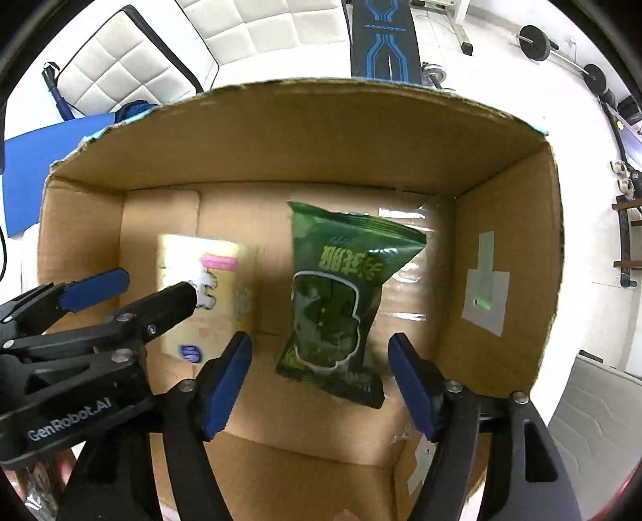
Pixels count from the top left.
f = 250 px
The spot at pixel (x=209, y=166) lies at roughly 143 millimetres from the camera.
Of the spot at pixel (x=309, y=273) and the spot at pixel (x=478, y=422), the more remote from the camera is the spot at pixel (x=309, y=273).
Between the spot at pixel (x=284, y=72) and the spot at pixel (x=487, y=97), the object deeper in the scene is the spot at pixel (x=487, y=97).
The depth at the spot at pixel (x=219, y=271) is 157 millimetres.
The distance between the camera and the spot at pixel (x=405, y=316) comes out to 170 millimetres.
